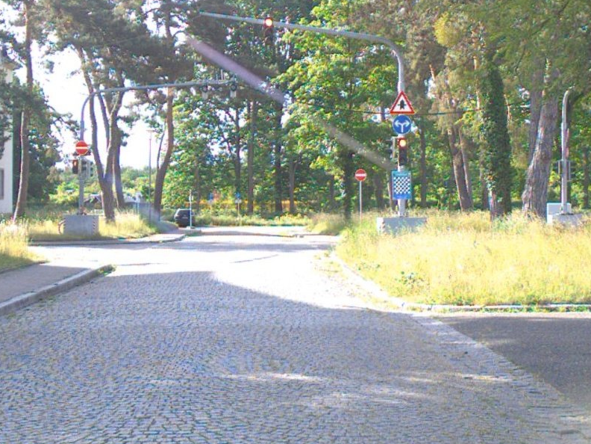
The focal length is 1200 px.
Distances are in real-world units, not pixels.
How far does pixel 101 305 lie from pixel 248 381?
8987mm

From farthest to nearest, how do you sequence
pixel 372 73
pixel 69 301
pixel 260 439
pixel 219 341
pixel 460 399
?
pixel 372 73, pixel 69 301, pixel 219 341, pixel 460 399, pixel 260 439

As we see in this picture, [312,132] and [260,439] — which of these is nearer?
[260,439]

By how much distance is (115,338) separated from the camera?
1397cm

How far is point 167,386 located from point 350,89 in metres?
59.4

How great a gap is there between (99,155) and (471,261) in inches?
1613

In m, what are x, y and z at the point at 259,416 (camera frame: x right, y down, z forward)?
(-0.26, 1.34, 8.78)

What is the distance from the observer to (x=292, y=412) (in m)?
9.03

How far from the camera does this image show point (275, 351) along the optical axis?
1268 centimetres

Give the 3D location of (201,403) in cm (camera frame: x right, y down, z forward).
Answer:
(-73, 134, 935)

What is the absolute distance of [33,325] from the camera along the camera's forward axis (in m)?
16.0

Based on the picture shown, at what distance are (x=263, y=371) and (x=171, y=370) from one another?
859 mm

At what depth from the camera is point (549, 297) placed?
61.7 ft

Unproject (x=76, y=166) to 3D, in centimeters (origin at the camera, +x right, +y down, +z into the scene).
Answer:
(-998, -240, 5476)

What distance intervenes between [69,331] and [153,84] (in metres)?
43.3

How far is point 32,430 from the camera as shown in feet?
27.3

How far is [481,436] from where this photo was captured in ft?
27.2

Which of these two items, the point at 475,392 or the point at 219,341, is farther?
the point at 219,341

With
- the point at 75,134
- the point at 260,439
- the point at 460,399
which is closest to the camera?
the point at 260,439

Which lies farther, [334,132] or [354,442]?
[334,132]

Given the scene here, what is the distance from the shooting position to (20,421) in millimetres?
8718

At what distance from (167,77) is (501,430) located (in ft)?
181

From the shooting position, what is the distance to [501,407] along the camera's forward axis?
31.6 feet
